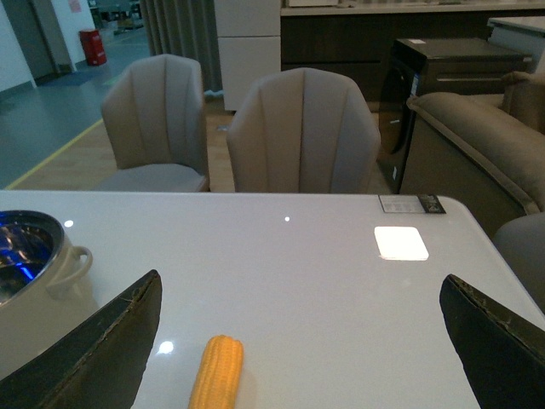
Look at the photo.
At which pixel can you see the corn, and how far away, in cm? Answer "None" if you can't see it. (217,375), 38 centimetres
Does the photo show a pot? Yes.
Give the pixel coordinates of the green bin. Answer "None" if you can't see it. None
